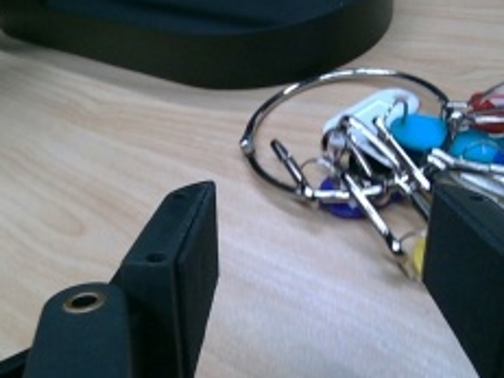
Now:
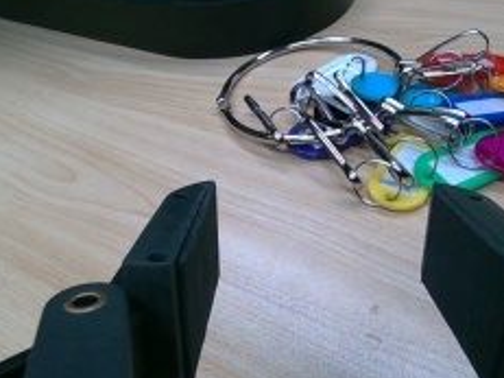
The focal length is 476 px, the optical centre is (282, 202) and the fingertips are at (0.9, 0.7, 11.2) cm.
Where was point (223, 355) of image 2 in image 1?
out of view
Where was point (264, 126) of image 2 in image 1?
[293, 178]
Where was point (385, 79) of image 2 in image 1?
[429, 124]
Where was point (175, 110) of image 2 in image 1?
[194, 151]
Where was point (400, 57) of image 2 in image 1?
[446, 98]
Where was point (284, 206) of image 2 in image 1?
[317, 278]
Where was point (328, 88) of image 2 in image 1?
[366, 137]
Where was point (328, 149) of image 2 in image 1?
[367, 213]
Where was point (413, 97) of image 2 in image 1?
[464, 149]
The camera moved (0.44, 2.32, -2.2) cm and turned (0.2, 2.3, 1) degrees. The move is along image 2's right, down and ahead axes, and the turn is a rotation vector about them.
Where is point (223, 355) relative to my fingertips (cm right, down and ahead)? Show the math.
Match in image 1: out of view, so can't triangulate
Depth ≈ 13.8 cm
Right of the camera = (x - centre x) × depth / focal length = (223 - 282) × 13.8 / 476 = -1.7 cm
Down from the camera = (y - centre y) × depth / focal length = (355 - 202) × 13.8 / 476 = 4.4 cm
From the fingertips = (right, down, depth) - fingertips = (-1.7, 4.4, 13.8) - (0.9, 0.7, 11.2) = (-2.6, 3.7, 2.6) cm
Would the fingertips close on that exact spot? no
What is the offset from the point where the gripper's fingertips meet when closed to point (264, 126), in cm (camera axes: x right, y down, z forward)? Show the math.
Match in image 1: (293, 178)
Lens distortion: small
Corrected for the turn = (293, 178) rotated by (-0.2, -2.3, -1) degrees = (273, 180)
Shift in y = 180 - 126 = 54 px
Pixels from centre = 180 - 202 = -22 px
Depth = (focal length × move down - pixels from centre × move ahead) / shift = (476 × 2.32 - (-22) × (-2.2)) / 54 = (1104.32 - 48.4) / 54 = 1055.92 / 54 = 19.6 cm
Right of the camera = (x - centre x) × depth / focal length = (264 - 282) × 19.6 / 476 = -0.7 cm
Down from the camera = (y - centre y) × depth / focal length = (126 - 202) × 19.6 / 476 = -3.1 cm
From the fingertips = (right, down, depth) - fingertips = (-0.7, -3.1, 19.6) - (0.9, 0.7, 11.2) = (-1.6, -3.8, 8.4) cm
Would the fingertips close on that exact spot? no
